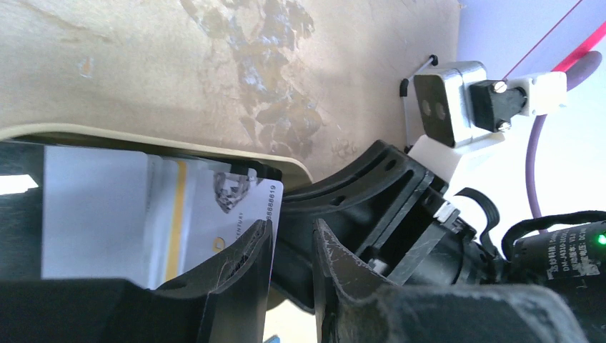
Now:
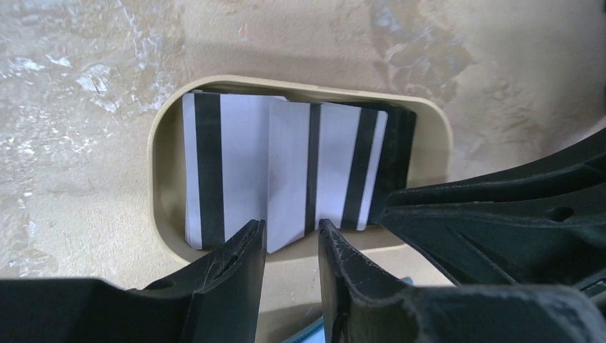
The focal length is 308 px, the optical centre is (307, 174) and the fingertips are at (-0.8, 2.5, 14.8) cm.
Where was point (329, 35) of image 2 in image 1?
[197, 85]
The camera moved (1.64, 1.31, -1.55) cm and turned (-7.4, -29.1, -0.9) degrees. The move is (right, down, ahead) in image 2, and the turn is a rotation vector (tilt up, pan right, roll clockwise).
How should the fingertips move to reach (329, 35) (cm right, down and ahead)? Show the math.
Same point in image 1: (197, 85)
Lens distortion: small
Without the rotation = (197, 85) rotated by (7.4, 29.1, 0.9) degrees = (359, 44)
Disparity in x = 359 − 329 = 30 px
Pixels from centre = 359 − 307 = 52 px
Depth = (focal length × move right − pixels from centre × move ahead) ÷ disparity = (308 × 1.64 − 52 × (-1.55)) ÷ 30 = (505.12 − (-80.6)) ÷ 30 = 585.72 ÷ 30 = 19.5 cm
Right of the camera = (x − centre x) × depth ÷ focal length = (329 − 307) × 19.5 ÷ 308 = 1.4 cm
Down from the camera = (y − centre y) × depth ÷ focal length = (35 − 174) × 19.5 ÷ 308 = -8.8 cm
Offset = (right, down, depth) − fingertips = (1.4, -8.8, 19.5) − (-0.8, 2.5, 14.8) = (2.2, -11.3, 4.7) cm
Between the fingers? no
